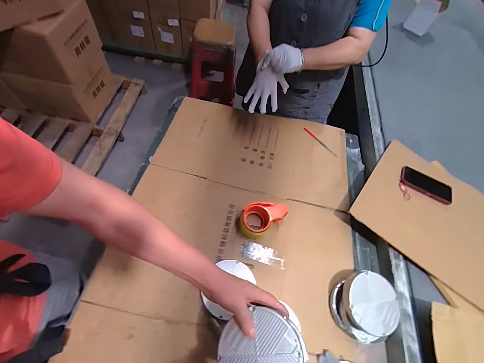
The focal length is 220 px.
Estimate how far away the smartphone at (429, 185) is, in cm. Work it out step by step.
Edge pixels: (400, 173), (452, 197)
Physical size across the line of sight ≈ 19.4 cm
Size in pixels = √((452 − 400)² + (197 − 173)²) = 57 px
Distance from the camera = focal length × physical size / size in pixels = 220 × 19.4 / 57 = 74.9 cm
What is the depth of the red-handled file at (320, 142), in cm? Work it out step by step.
Edge pixels: (304, 127), (337, 157)
Physical size across the line of sight ≈ 17.7 cm
Size in pixels = √((337 − 304)² + (157 − 127)²) = 45 px
Distance from the camera = focal length × physical size / size in pixels = 220 × 17.7 / 45 = 86.5 cm
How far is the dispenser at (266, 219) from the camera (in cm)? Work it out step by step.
Edge pixels: (243, 234), (283, 203)
Physical size across the line of sight ≈ 15.2 cm
Size in pixels = √((283 − 243)² + (234 − 203)²) = 51 px
Distance from the camera = focal length × physical size / size in pixels = 220 × 15.2 / 51 = 65.6 cm
